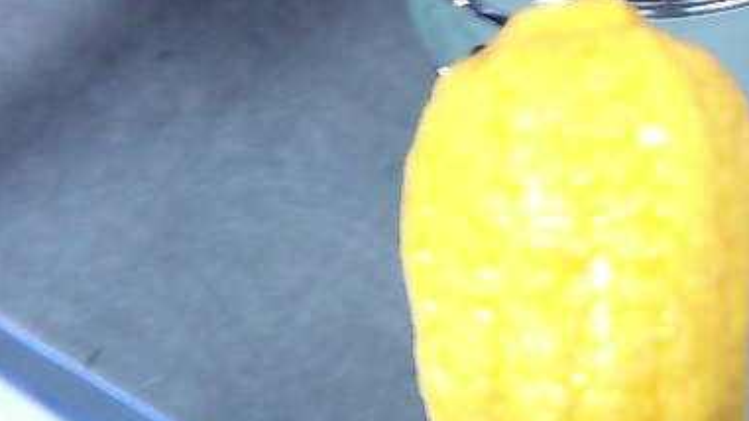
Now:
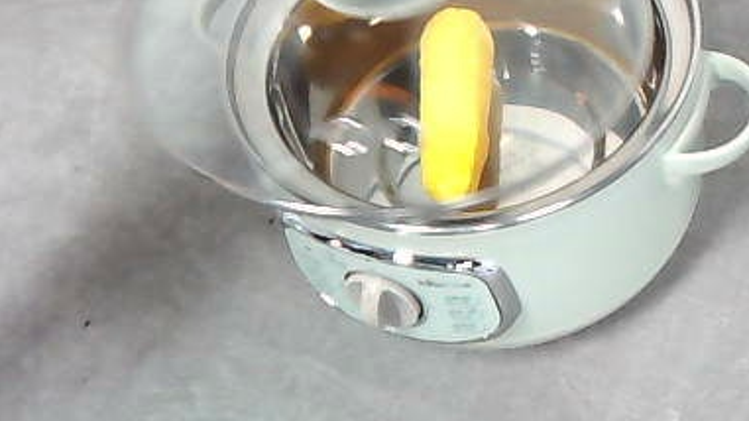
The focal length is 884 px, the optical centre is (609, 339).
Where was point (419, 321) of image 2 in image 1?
hidden
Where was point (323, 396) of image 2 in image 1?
hidden
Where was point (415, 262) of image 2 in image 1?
hidden
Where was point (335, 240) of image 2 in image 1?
out of view
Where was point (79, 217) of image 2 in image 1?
out of view
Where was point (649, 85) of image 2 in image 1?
out of view
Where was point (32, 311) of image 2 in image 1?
[100, 33]
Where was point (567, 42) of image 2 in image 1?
out of view
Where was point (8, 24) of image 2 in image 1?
out of view
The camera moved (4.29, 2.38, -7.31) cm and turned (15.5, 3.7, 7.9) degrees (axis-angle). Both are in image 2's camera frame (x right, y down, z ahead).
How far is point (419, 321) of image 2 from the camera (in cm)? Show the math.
In image 1: hidden, so can't triangulate
Depth ≈ 44.5 cm
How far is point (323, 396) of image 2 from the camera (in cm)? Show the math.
In image 1: hidden, so can't triangulate
Depth ≈ 50.6 cm
